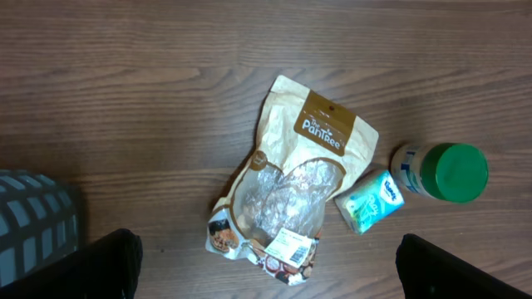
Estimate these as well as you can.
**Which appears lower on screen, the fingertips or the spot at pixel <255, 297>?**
In the image, the spot at pixel <255, 297> appears lower than the fingertips.

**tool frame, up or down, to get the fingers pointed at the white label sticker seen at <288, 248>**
Move down.

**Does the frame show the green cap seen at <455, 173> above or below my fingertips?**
In the frame, the green cap seen at <455, 173> is above the fingertips.

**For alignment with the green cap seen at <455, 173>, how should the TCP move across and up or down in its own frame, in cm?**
The gripper should go 20.2 centimeters right and 7.7 centimeters down.

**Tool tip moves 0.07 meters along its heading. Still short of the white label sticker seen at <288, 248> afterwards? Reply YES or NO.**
YES.

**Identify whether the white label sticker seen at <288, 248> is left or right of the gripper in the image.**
Right!

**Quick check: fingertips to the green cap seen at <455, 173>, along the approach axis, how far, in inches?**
7.0 inches ahead.

